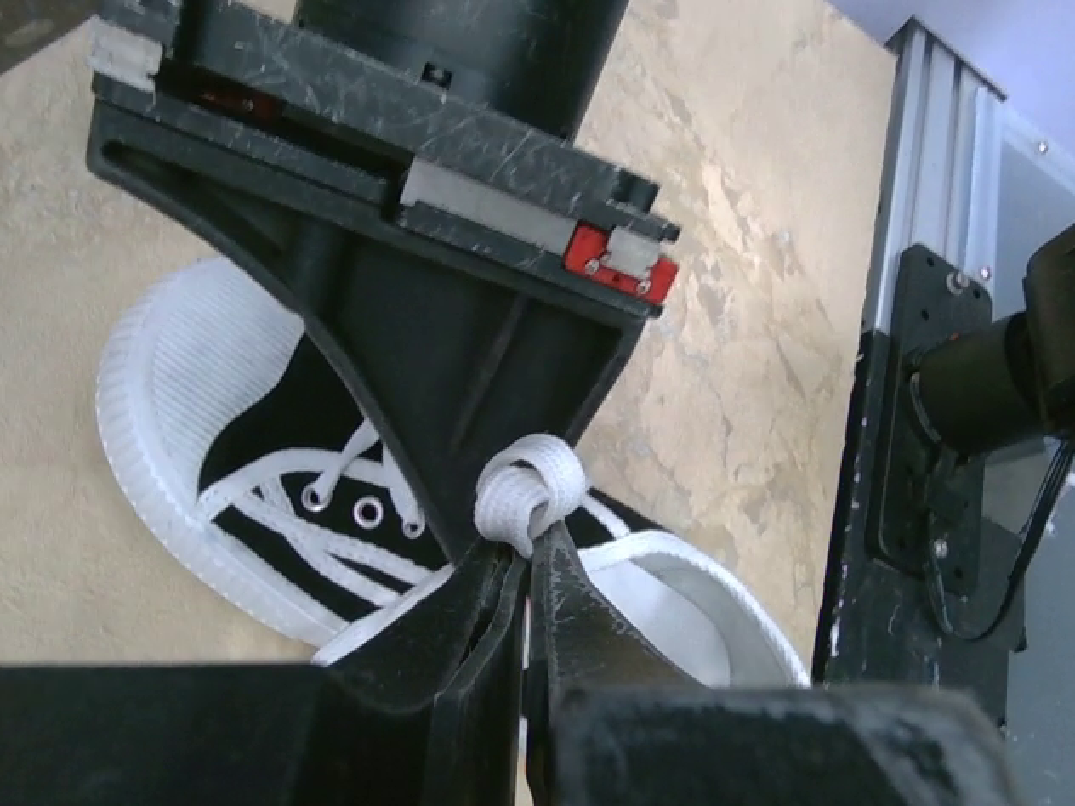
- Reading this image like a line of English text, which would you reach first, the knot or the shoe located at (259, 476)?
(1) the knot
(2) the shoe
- (2) the shoe
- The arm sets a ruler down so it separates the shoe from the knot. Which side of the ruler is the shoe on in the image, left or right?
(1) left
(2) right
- (1) left
